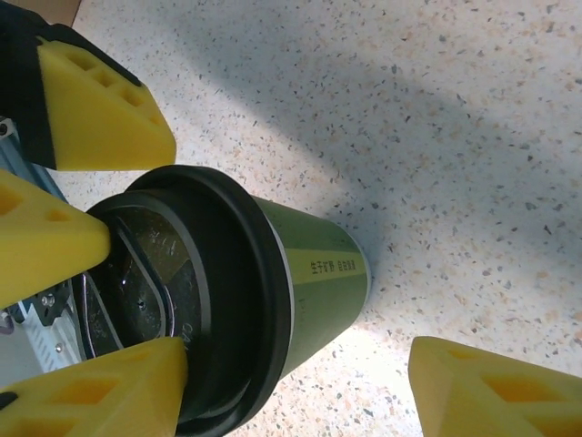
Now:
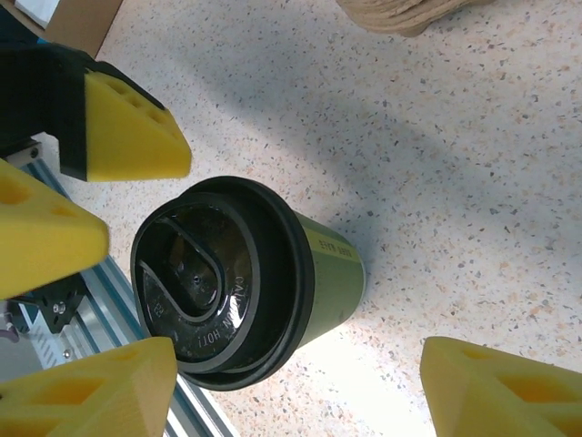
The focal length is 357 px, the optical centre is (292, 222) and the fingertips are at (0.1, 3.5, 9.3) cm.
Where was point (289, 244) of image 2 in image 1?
[256, 264]
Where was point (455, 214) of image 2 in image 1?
[480, 209]
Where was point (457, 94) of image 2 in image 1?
[487, 54]
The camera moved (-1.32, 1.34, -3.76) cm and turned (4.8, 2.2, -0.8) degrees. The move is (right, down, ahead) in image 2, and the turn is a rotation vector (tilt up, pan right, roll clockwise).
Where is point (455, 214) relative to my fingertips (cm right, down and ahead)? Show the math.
In image 1: (480, 209)
Lens distortion: small
Without the rotation = (480, 209) rotated by (-4.8, -2.2, 0.8) degrees = (463, 241)
Shift in y = 241 - 214 = 27 px
Pixels from centre = 241 - 222 = 19 px
Depth = (focal length * move down - pixels from centre * move ahead) / shift = (357 * 1.34 - 19 * (-3.76)) / 27 = (478.38 - (-71.44)) / 27 = 549.82 / 27 = 20.4 cm
Right of the camera = (x - centre x) * depth / focal length = (455 - 292) * 20.4 / 357 = 9.3 cm
Down from the camera = (y - centre y) * depth / focal length = (214 - 222) * 20.4 / 357 = -0.5 cm
Offset = (right, down, depth) - fingertips = (9.3, -0.5, 20.4) - (0.1, 3.5, 9.3) = (9.2, -4.0, 11.1) cm
Would closing now pinch that exact spot? no
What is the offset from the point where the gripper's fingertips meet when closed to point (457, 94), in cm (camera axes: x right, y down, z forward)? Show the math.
In image 1: (487, 54)
Lens distortion: small
Without the rotation = (487, 54) rotated by (-4.8, -2.2, 0.8) degrees = (465, 95)
Shift in x = 465 - 457 = 8 px, too small to triangulate
Estimated depth: about 21.4 cm
Right of the camera = (x - centre x) * depth / focal length = (457 - 292) * 21.4 / 357 = 9.9 cm
Down from the camera = (y - centre y) * depth / focal length = (94 - 222) * 21.4 / 357 = -7.7 cm
Offset = (right, down, depth) - fingertips = (9.9, -7.7, 21.4) - (0.1, 3.5, 9.3) = (9.8, -11.2, 12.1) cm
Would closing now pinch that exact spot? no
